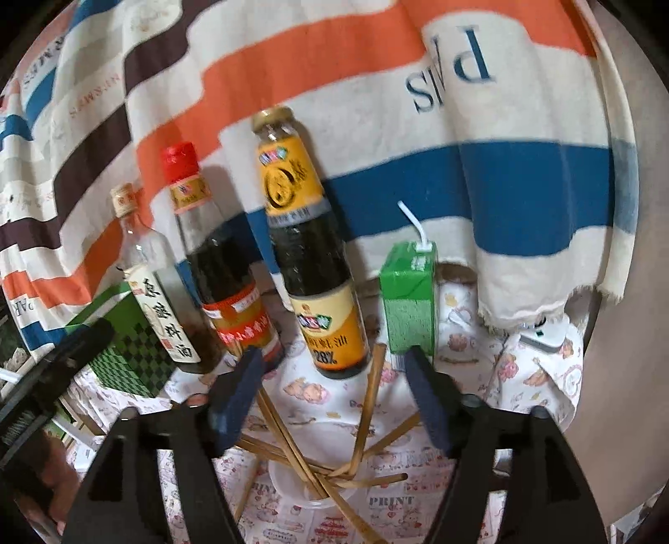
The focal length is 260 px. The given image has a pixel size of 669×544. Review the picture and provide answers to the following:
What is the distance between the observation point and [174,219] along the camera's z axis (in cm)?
22.8

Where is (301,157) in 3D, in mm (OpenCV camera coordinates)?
(-24, -89, 167)

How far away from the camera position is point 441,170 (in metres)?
0.188

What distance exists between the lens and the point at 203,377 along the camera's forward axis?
286mm

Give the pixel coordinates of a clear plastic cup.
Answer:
[284,483]

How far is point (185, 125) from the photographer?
199 mm

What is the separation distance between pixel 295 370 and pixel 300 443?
8.8 cm

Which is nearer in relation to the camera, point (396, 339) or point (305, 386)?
point (396, 339)

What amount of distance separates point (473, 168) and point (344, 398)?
0.718ft

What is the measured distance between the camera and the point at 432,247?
21.4cm

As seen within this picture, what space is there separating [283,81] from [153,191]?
0.577ft

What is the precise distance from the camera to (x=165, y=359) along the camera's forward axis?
29.6 centimetres

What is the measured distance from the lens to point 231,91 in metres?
0.154

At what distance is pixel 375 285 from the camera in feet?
1.042

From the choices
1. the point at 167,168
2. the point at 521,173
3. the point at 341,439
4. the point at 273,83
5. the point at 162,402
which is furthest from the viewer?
the point at 162,402

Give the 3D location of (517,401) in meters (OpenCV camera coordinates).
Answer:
(0.206, 0.135, 0.212)

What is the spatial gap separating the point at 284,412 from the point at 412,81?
0.345m

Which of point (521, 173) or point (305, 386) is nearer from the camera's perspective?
point (521, 173)
